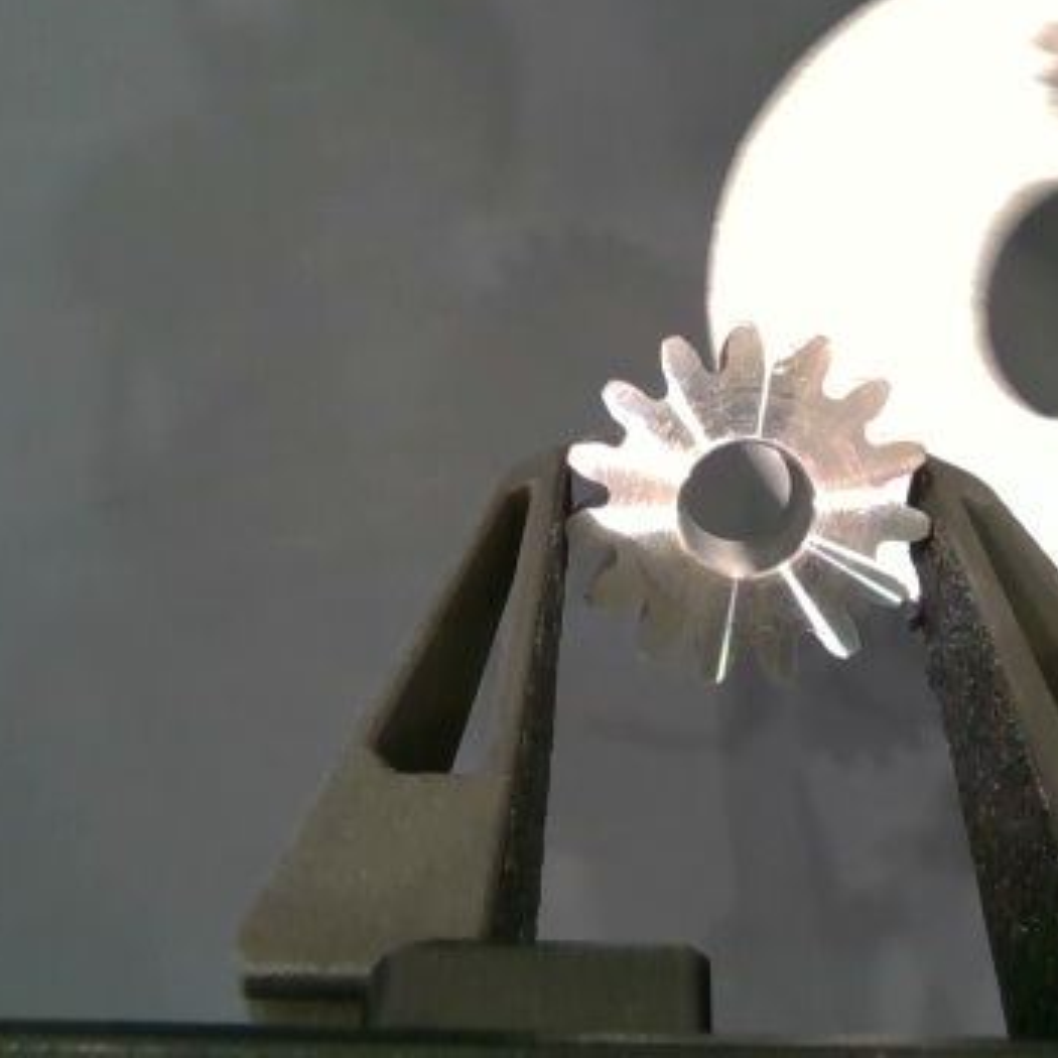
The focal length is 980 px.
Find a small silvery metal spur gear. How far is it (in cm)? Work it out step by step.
Location: (726, 587)
Opposite edges: (741, 328), (754, 651)
Size in the image = √((754 - 741)² + (651 - 328)²) = 323 px
Actual size ≈ 3.7 cm
Depth = focal length × actual size / size in the image = 980 × 3.7 / 323 = 11.2 cm
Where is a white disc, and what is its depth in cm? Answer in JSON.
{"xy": [908, 146], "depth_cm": 19.6}
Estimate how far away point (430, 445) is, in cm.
21.0
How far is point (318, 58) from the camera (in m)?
0.20
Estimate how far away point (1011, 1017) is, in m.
0.09
